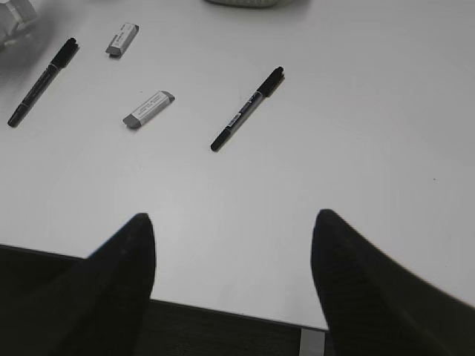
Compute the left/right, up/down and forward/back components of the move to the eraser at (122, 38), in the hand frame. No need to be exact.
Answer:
0.13m left, 0.03m up and 0.39m forward in the hand's frame.
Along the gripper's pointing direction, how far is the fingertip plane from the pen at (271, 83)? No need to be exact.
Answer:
Estimated 0.33m.
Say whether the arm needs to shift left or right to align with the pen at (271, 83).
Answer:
That's right.
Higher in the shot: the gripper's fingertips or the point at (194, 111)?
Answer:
In the shot, the point at (194, 111) appears higher than the gripper's fingertips.
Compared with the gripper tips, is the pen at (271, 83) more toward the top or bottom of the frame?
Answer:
The pen at (271, 83) is nearer the top of the frame than the gripper tips.
